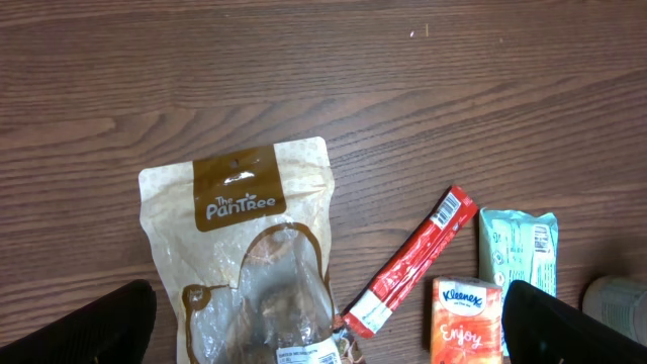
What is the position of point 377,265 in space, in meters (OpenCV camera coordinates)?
(0.047, 0.074, 0.295)

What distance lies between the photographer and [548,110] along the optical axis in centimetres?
33.4

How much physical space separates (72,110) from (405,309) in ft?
1.088

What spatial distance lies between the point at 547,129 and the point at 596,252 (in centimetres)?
13.4

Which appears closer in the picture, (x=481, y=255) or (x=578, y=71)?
(x=481, y=255)

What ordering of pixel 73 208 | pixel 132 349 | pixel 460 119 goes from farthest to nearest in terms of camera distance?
pixel 460 119 → pixel 73 208 → pixel 132 349

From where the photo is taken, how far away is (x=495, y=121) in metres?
0.324

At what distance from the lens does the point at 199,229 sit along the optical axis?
24.9cm

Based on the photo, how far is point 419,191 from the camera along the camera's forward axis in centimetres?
30.6

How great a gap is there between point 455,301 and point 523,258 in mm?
79

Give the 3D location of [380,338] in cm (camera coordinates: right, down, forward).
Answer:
(4.9, 13.8, 29.0)

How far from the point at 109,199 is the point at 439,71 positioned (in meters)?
0.317

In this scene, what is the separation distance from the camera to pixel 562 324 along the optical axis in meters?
0.069

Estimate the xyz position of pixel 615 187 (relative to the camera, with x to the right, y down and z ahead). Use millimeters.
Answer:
(303, 5, 339)

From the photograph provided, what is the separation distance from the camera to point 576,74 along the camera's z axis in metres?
0.343

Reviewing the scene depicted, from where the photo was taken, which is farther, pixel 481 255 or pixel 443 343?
pixel 481 255

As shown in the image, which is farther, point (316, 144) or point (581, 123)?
point (581, 123)

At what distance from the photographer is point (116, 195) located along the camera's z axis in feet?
0.875

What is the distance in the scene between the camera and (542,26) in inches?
13.44

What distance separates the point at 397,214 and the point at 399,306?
0.083 metres

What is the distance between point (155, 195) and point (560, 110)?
0.398 meters

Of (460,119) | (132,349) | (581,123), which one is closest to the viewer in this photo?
(132,349)

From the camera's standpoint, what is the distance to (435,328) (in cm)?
27.7
